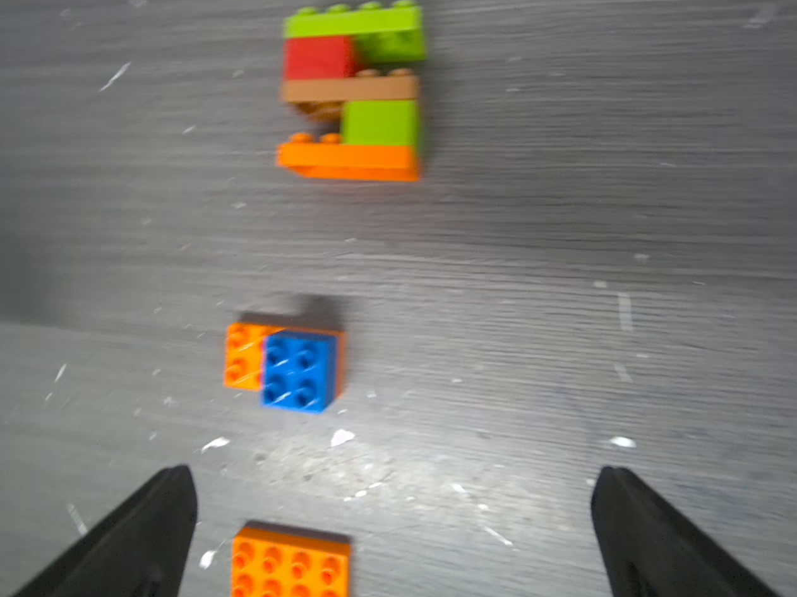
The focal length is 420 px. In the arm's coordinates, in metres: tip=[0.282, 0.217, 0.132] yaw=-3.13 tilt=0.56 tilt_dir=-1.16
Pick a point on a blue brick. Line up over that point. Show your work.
Blue brick: pixel (300, 354)
Going straight down, the gripper lands at: (465, 366)
Gap right in the picture ≈ -0.073 m
Gap up in the picture ≈ 0.008 m
Picture right, in the arm's axes = (cos(yaw), sin(yaw)) = (cos(-3.13), sin(-3.13)) = (-1.000, -0.012)
Picture up, in the arm's axes = (-sin(yaw), cos(yaw)) = (0.012, -1.000)
Move = gap right × picture right + gap up × picture up = -0.073 × (-1.000, -0.012) + 0.008 × (0.012, -1.000) = (0.073, -0.007) m
Goal = tip + move = (0.282, 0.217) + (0.073, -0.007) = (0.355, 0.210) m
Distance to move = √(0.073² + (-0.007)²) = 0.073 m
Lined up to begin with (within 0.02 m)? 0.073 ≥ 0.02, so no
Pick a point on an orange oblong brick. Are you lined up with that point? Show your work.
Orange oblong brick: pixel (287, 570)
Going straight down, the gripper lands at: (465, 366)
Gap right in the picture ≈ -0.091 m
Gap up in the picture ≈ -0.101 m
Picture right, in the arm's axes = (cos(yaw), sin(yaw)) = (cos(-3.13), sin(-3.13)) = (-1.000, -0.012)
Picture up, in the arm's axes = (-sin(yaw), cos(yaw)) = (0.012, -1.000)
Move = gap right × picture right + gap up × picture up = -0.091 × (-1.000, -0.012) + (-0.101) × (0.012, -1.000) = (0.090, 0.102) m
Goal = tip + move = (0.282, 0.217) + (0.090, 0.102) = (0.372, 0.319) m
Distance to move = √(0.090² + 0.102²) = 0.136 m
Lined up (within 0.02 m)? 0.136 ≥ 0.02, so no
